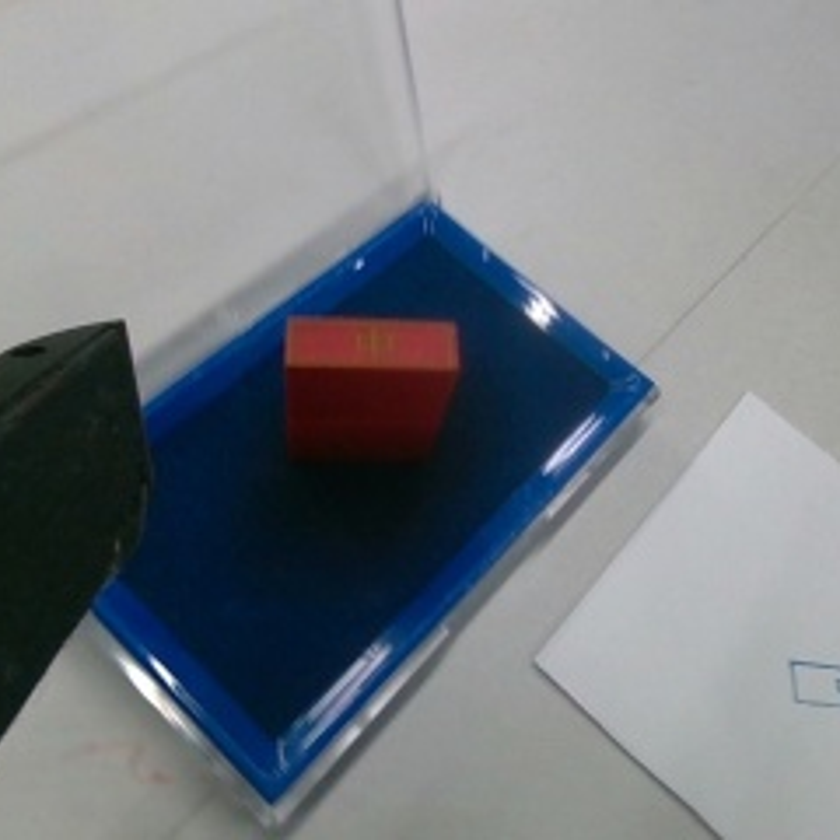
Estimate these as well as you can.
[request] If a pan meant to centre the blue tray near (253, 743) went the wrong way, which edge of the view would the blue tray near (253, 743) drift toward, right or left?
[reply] left
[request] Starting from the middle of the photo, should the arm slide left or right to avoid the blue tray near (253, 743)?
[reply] right
